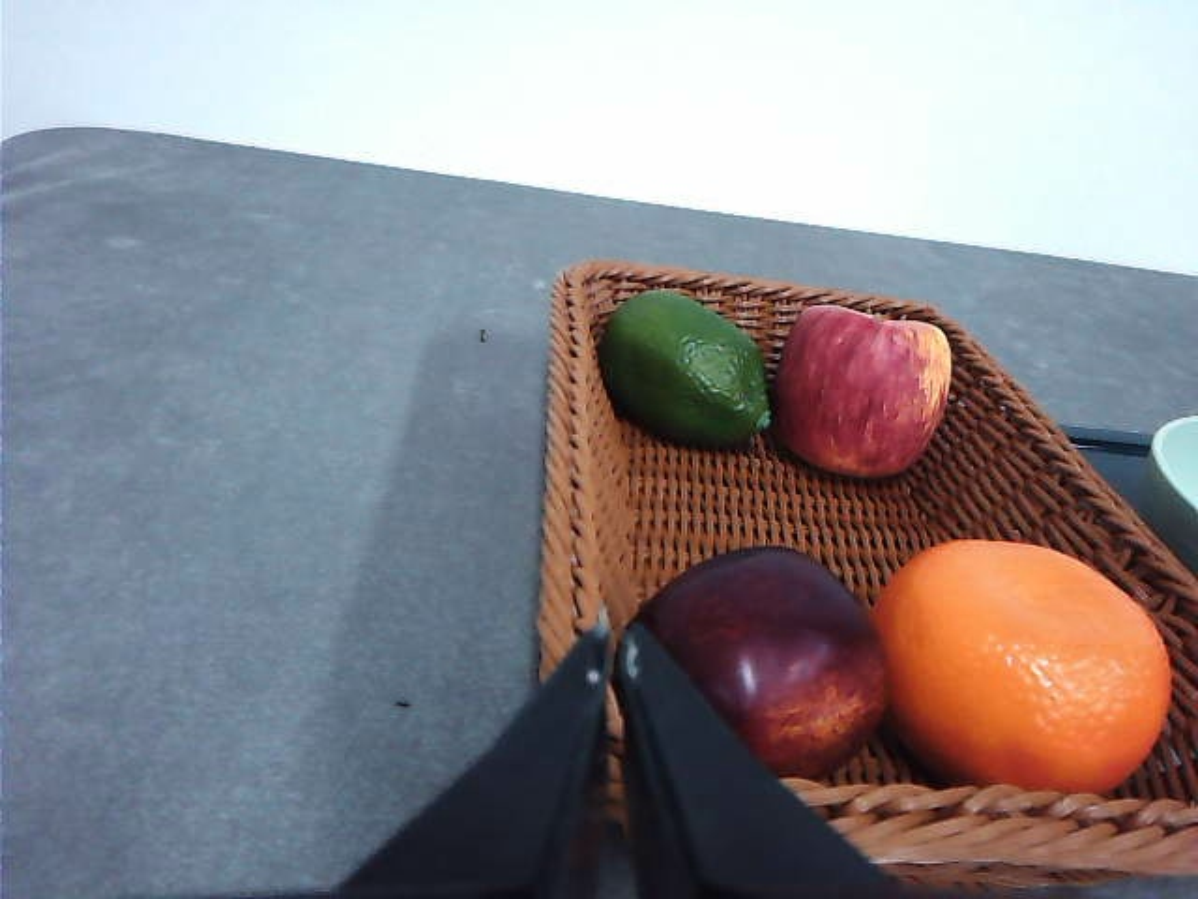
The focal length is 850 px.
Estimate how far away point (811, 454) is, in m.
0.36
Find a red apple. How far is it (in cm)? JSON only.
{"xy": [861, 392], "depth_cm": 33.6}
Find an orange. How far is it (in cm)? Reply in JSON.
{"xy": [1021, 663], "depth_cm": 21.2}
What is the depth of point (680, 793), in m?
0.08
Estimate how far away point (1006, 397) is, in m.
0.35
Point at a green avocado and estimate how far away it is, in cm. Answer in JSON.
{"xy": [684, 368], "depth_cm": 35.0}
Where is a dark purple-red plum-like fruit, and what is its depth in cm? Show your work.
Position in the image: (777, 656)
Edges: (709, 561), (862, 743)
Span in pixels = sqrt((862 - 709)^2 + (743 - 561)^2) = 238 px
True span: about 5.7 cm
Depth = focal length * true span / span in pixels = 850 * 5.7 / 238 = 20.4 cm
